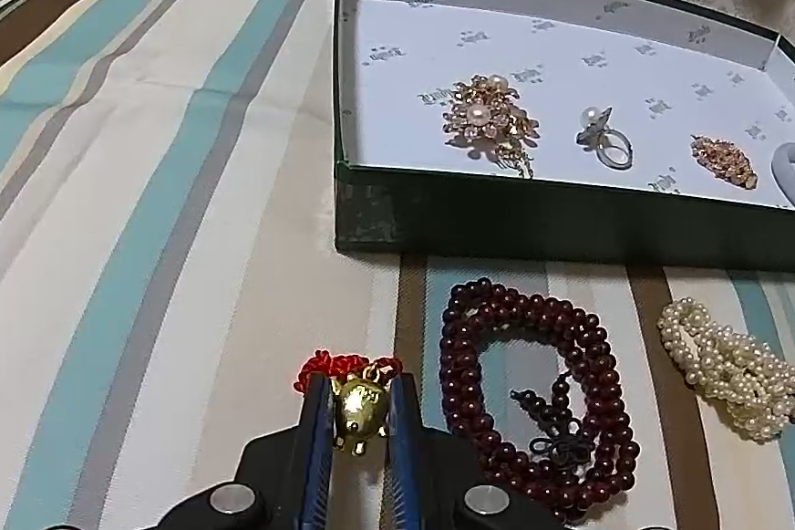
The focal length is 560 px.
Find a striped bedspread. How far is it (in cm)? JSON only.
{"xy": [25, 275], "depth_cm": 15.7}
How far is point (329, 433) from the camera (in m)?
0.106
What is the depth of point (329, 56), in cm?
26.0
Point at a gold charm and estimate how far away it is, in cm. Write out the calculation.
Pixel: (359, 395)
Opposite edges: (361, 369), (365, 447)
Apparent span = √((365 − 361)² + (447 − 369)²) = 78 px
True span ≈ 1.8 cm
Distance from the camera = focal length × true span / apparent span = 560 × 1.8 / 78 = 12.9 cm
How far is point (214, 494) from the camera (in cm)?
7.7
